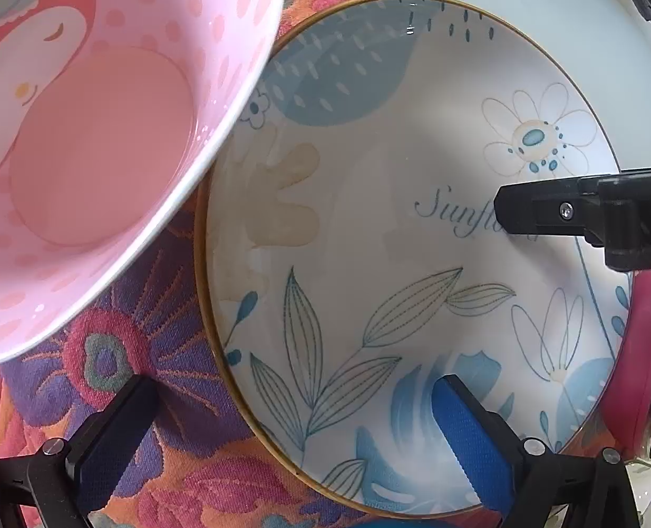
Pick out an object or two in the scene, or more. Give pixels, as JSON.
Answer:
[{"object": "pink bowl", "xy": [48, 142]}, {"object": "flowered woven cloth", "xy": [169, 484]}, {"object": "large white plate", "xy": [400, 226]}]

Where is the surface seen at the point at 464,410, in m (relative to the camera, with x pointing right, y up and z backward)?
(0.045, -0.045, -0.088)

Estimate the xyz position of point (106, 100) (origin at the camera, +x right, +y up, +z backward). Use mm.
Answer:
(-92, 74, -104)

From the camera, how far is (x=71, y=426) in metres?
0.088

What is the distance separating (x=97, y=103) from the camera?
103mm

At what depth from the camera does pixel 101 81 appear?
10.3 cm

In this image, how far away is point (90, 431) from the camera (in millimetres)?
60

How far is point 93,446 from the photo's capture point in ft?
0.180

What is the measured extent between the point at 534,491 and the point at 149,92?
18.2 cm

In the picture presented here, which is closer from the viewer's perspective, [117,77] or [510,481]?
[510,481]

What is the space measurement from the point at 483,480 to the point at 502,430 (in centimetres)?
1.5

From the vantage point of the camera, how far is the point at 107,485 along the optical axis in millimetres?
54

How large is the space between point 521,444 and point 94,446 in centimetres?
11.0

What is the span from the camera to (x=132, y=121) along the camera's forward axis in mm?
107

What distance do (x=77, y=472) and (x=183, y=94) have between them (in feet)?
0.441

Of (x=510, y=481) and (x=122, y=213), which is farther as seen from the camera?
(x=122, y=213)

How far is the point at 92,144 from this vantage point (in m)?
0.103
